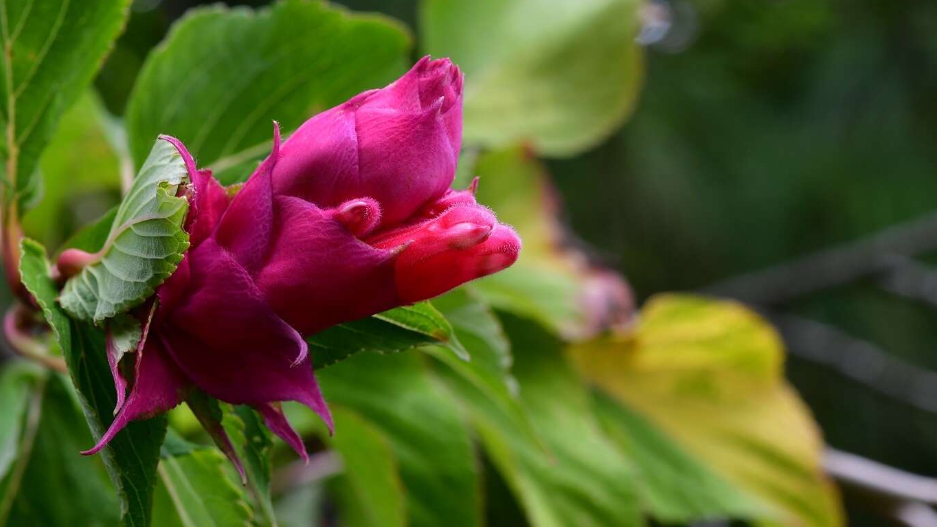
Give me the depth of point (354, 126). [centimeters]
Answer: About 17 cm
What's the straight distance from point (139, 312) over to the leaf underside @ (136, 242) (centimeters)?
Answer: About 1 cm
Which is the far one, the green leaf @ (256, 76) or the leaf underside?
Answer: The green leaf
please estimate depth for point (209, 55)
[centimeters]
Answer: About 24 cm
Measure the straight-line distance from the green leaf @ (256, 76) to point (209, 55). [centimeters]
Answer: About 1 cm
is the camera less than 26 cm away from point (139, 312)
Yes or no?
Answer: Yes
